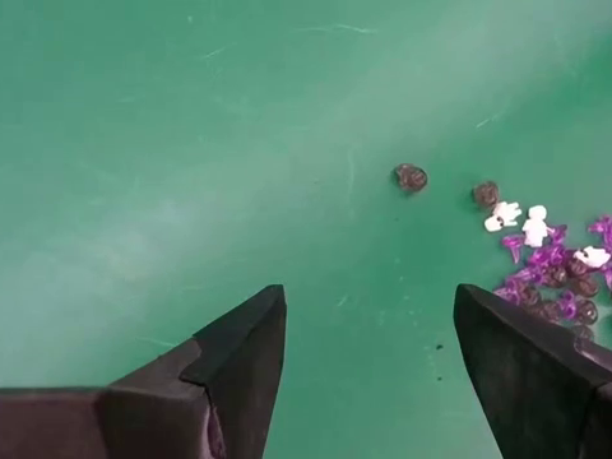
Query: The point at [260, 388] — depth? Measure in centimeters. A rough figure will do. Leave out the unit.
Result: 8
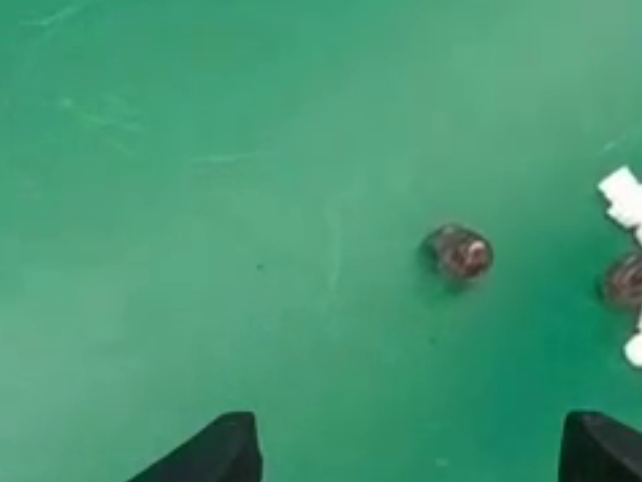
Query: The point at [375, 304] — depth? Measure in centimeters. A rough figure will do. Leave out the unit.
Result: 31
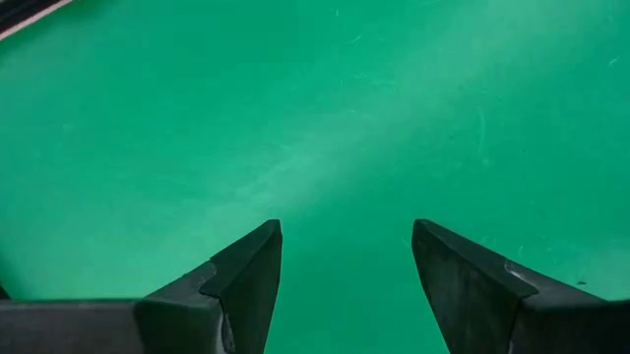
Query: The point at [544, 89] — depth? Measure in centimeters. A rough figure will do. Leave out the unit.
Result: 25
